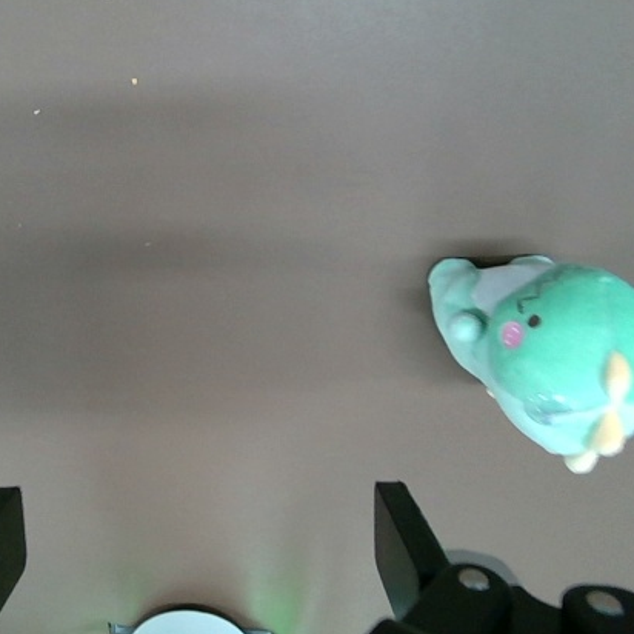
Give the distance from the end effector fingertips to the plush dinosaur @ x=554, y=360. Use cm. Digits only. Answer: 27.5
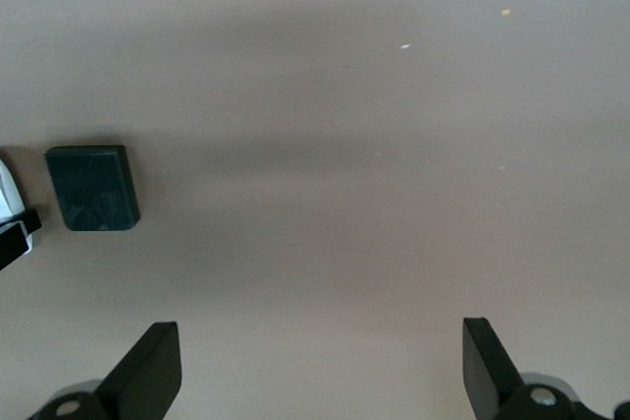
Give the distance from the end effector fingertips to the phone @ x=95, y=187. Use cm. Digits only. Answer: 36.9
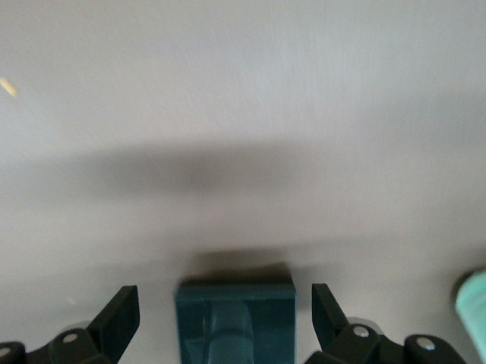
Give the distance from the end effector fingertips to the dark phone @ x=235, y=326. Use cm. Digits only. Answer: 1.9
